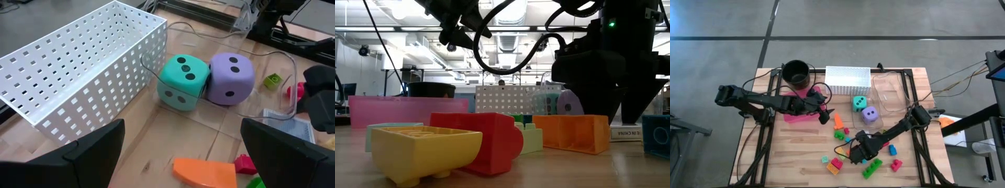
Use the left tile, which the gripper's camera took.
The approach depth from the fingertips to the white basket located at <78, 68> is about 27.6 centimeters.
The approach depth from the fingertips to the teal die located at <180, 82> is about 18.6 centimeters.
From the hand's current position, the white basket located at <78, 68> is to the left.
